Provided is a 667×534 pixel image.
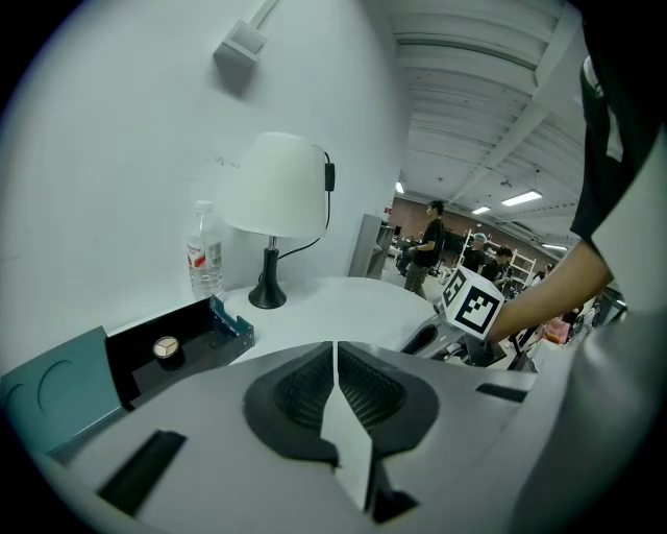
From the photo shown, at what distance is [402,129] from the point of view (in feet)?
4.079

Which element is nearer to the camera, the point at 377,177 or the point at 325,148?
the point at 325,148

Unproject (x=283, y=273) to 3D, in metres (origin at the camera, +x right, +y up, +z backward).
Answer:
(-0.181, -0.023, -0.563)

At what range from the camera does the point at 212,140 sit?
21.2 centimetres

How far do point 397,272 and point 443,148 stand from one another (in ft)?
9.296

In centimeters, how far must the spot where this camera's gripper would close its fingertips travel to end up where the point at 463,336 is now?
19.0

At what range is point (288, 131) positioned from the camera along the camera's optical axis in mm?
347

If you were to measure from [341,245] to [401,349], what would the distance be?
72.4 cm

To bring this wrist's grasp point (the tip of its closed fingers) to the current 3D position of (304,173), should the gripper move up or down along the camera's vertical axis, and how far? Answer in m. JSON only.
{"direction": "up", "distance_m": 0.212}

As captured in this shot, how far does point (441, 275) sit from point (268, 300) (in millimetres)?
4911

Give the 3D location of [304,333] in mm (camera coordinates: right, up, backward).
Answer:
(-61, -142, -322)

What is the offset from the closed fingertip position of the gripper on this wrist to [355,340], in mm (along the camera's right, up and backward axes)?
(43, -111, -222)

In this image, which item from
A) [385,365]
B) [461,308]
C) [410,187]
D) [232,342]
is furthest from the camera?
[410,187]

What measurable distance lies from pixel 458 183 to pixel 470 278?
4.338 meters

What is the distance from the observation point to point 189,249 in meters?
0.238

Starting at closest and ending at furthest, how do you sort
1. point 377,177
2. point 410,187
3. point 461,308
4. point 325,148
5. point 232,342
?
point 461,308, point 232,342, point 325,148, point 377,177, point 410,187

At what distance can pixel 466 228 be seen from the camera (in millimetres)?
3722

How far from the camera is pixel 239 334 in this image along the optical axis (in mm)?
259

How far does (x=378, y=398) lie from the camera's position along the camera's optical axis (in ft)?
0.216

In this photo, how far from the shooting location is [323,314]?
0.396 meters

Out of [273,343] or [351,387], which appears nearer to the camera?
[351,387]

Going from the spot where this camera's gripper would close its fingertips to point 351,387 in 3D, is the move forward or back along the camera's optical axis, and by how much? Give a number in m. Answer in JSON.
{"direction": "back", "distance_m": 0.023}

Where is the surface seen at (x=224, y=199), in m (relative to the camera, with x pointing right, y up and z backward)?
(-0.241, 0.151, -0.293)

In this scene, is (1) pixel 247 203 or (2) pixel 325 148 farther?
(2) pixel 325 148

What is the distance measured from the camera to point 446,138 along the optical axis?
1724 millimetres

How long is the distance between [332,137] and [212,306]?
67.4 cm

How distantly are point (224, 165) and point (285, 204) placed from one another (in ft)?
0.643
